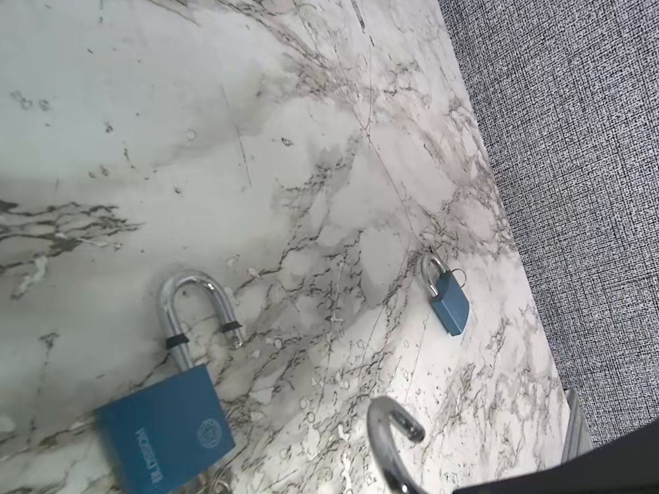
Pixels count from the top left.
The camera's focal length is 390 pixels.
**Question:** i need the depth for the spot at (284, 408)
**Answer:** 19.7 cm

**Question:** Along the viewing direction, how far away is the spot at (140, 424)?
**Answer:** 14.1 cm

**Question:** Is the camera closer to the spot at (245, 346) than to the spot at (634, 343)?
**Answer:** yes

